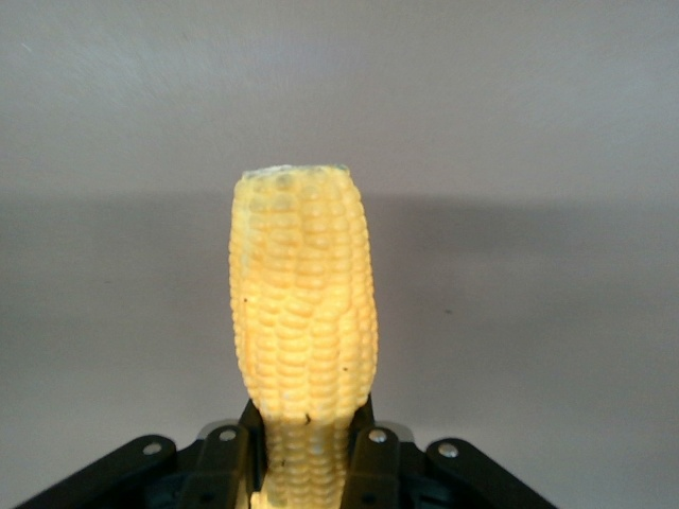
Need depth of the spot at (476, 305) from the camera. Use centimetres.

26.3 centimetres

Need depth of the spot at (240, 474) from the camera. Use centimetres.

9.8 centimetres

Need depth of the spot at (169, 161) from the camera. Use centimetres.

23.8 centimetres

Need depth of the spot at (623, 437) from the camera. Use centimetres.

28.9 centimetres

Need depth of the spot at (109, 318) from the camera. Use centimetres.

26.2 centimetres

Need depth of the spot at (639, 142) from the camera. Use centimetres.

23.8 centimetres

